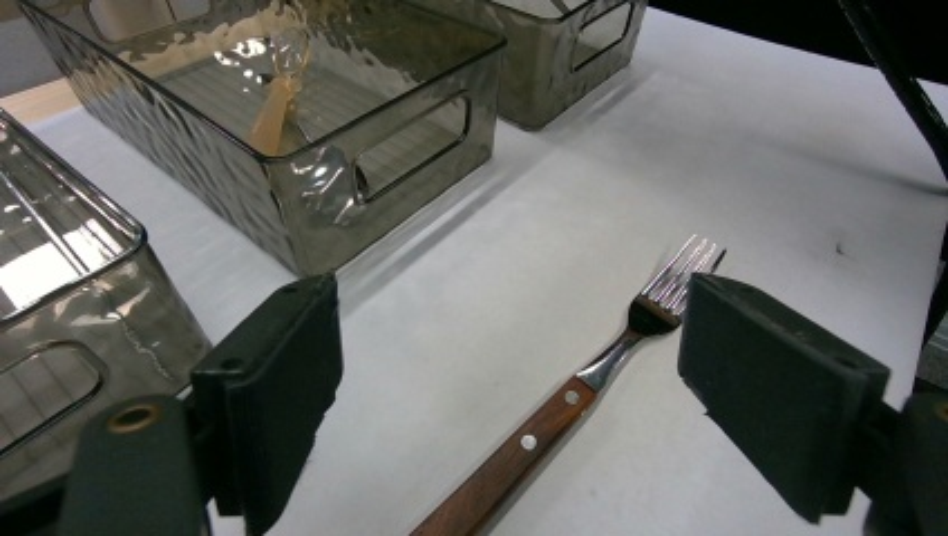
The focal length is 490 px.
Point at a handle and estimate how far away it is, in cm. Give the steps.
Pixel: (475, 499)
Edges: (495, 454), (521, 481)
Apparent size = sqrt((521 - 495)^2 + (481 - 454)^2) = 37 px
Physical size ≈ 1.3 cm
Depth = focal length * physical size / apparent size = 490 * 1.3 / 37 = 17.2 cm
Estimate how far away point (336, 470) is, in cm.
18.3
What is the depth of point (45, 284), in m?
0.232
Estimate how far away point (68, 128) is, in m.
0.322
